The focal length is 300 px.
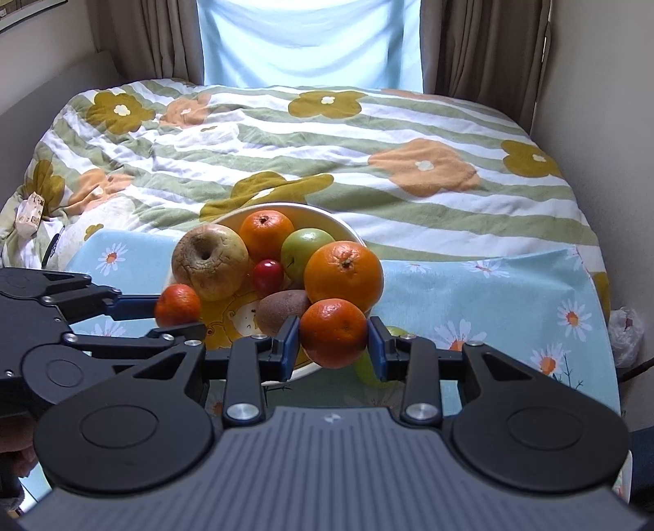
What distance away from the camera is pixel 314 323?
0.132 meters

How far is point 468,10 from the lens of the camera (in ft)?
2.834

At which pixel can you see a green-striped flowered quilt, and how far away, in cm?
[285, 143], 84.9 cm

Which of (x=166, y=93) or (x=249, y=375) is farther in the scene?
(x=166, y=93)

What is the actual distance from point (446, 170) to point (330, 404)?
0.669 m

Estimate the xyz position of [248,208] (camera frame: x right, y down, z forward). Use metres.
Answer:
(-0.092, -0.047, 0.331)

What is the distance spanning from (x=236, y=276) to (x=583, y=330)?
1.216ft

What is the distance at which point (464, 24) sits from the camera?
0.923 meters

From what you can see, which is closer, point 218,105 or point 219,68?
point 218,105

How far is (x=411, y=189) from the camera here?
0.671 meters

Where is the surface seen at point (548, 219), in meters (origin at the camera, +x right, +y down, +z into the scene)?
(0.497, -0.072, 0.566)

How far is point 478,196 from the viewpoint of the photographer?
660 mm

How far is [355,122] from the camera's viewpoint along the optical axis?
90.1cm

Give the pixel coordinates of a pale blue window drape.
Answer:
(306,41)

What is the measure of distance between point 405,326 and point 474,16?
1.307m

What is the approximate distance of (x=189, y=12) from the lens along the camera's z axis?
102.7 cm

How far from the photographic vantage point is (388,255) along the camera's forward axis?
560mm

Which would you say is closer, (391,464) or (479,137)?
(391,464)

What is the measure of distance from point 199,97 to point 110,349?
51.18 inches
